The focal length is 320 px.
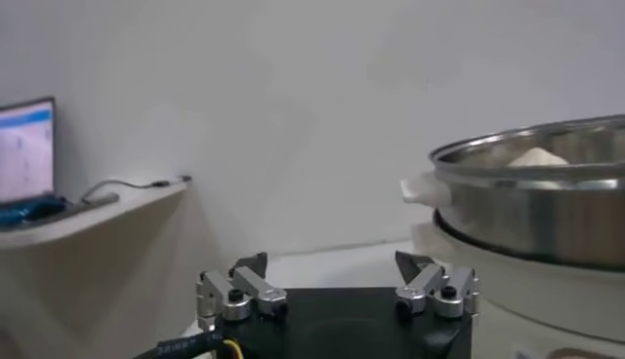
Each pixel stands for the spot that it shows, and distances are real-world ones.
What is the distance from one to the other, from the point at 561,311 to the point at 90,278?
972mm

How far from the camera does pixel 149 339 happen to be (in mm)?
832

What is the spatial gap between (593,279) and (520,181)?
80 millimetres

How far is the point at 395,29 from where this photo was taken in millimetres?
615

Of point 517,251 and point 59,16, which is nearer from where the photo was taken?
point 517,251

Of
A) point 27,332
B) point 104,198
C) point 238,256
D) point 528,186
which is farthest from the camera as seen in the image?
point 27,332

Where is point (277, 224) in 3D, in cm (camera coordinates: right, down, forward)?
(-8.6, 9.6, 73.4)

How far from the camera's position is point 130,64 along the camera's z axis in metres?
0.709

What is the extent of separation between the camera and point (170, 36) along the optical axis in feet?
2.240

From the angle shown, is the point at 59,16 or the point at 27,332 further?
the point at 27,332

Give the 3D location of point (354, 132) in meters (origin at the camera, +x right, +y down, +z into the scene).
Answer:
(0.082, -0.105, 0.673)

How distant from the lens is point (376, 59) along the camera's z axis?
634 mm

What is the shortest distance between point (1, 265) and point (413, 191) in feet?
3.577

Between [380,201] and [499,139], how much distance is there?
11.99 inches

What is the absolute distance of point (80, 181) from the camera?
779 millimetres

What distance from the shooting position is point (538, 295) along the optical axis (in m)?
0.249

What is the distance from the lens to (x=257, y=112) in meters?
0.692

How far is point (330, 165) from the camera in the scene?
0.693 metres

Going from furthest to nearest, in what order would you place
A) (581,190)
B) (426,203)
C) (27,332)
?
(27,332)
(426,203)
(581,190)

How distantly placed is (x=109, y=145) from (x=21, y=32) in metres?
0.318

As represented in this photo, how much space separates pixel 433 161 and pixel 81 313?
0.974 m

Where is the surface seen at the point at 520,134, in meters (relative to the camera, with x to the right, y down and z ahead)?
(0.275, -0.065, 0.426)

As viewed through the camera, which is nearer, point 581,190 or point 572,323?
point 581,190
